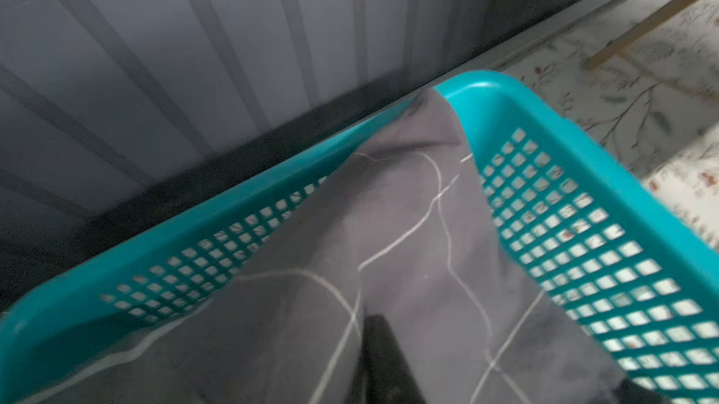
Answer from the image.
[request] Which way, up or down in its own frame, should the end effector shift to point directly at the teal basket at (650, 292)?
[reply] down
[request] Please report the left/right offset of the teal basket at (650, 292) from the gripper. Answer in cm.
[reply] right 17.0 cm
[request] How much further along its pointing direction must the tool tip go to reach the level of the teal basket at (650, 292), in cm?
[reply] 5.2 cm
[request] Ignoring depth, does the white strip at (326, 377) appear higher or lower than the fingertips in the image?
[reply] lower
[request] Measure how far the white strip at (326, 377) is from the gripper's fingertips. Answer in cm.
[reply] 2.3 cm
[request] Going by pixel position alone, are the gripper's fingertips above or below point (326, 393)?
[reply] above
